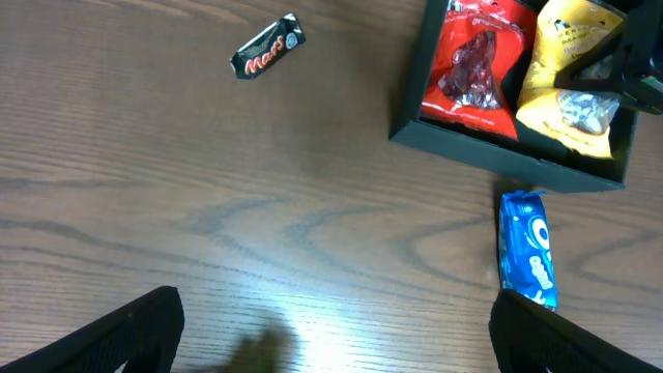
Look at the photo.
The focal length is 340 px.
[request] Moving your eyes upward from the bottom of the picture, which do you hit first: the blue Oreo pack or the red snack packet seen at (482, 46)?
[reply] The blue Oreo pack
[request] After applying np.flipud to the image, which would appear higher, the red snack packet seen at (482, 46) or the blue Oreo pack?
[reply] The blue Oreo pack
